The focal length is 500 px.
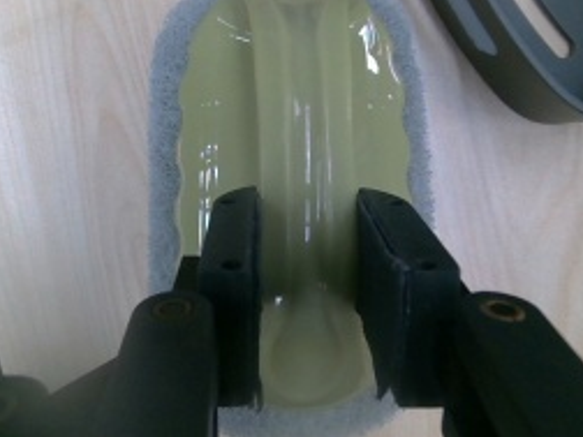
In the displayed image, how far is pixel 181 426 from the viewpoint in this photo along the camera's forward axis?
52 millimetres

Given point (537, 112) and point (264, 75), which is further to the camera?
point (537, 112)

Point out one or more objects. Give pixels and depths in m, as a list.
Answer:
- scrubber [283,61]: 0.101 m

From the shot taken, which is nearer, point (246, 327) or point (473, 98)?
point (246, 327)

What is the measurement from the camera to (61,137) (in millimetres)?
201

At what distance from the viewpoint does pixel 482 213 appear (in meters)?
0.218

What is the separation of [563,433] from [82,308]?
0.666 ft

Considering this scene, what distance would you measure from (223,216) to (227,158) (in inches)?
1.02

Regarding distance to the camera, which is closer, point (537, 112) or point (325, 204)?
point (325, 204)

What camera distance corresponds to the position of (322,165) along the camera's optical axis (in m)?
0.099

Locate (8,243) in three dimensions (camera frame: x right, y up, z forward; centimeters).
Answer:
(-12.1, -1.1, 20.8)

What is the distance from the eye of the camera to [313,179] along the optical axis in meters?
0.098

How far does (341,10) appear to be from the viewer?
0.106m

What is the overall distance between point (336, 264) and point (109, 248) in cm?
14.2

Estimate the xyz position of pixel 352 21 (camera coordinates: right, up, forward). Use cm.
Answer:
(1.4, 4.4, 11.2)

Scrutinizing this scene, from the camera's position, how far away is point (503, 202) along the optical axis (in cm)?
21.8

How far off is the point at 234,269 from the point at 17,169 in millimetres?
166

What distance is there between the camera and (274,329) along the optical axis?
9.8 centimetres
